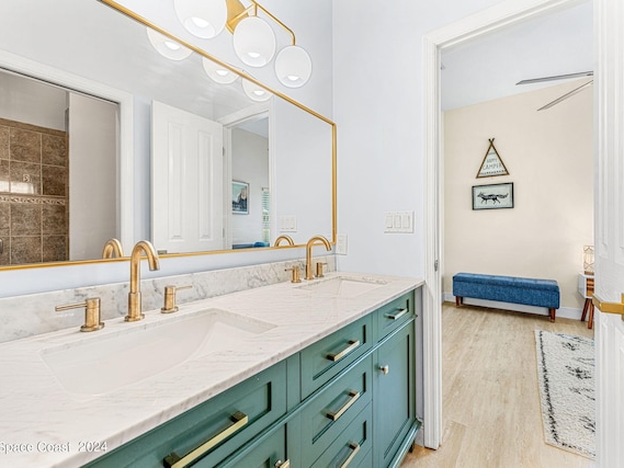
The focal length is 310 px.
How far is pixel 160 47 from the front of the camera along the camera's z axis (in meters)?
1.14

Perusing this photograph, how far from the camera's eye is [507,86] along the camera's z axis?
12.6ft

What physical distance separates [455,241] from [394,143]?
3.40 metres

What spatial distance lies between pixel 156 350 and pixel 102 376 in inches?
5.8

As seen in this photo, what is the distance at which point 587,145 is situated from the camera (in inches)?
147

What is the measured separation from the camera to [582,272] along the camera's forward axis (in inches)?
147

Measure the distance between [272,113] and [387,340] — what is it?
123 centimetres

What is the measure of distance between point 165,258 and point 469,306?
4.25 meters

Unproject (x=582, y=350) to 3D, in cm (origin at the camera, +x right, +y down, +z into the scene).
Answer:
(238, 102, 284)

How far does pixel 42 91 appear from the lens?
0.86 metres

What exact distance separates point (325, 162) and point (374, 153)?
1.01 feet

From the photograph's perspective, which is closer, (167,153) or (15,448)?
(15,448)

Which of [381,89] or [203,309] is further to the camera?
[381,89]

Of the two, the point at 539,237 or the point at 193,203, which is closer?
the point at 193,203

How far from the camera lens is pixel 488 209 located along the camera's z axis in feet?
14.3

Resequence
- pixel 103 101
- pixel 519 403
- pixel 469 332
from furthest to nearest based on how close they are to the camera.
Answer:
pixel 469 332
pixel 519 403
pixel 103 101

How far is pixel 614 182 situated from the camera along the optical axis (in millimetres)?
958

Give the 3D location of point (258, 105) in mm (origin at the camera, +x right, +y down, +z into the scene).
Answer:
(-269, -638, 1558)

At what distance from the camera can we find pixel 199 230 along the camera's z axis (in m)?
1.27

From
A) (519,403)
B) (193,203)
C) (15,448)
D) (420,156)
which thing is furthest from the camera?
(519,403)

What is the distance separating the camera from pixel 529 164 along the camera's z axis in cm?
408

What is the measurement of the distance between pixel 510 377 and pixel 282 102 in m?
2.51

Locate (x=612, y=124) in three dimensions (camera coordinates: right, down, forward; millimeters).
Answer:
(909, -332, 979)
